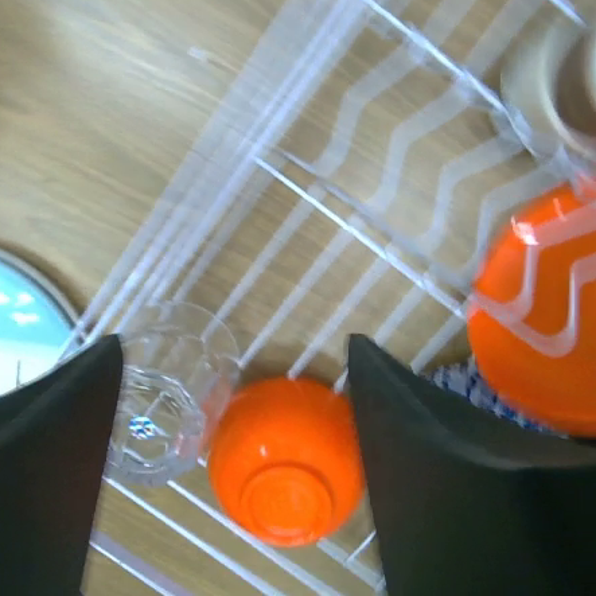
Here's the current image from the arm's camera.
What's the sideways correction so the jaws line up with the bowl at (285,468)? Answer in a sentence. It comes to 2.4 centimeters to the right.
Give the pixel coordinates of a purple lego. I don't see any purple lego in this image.
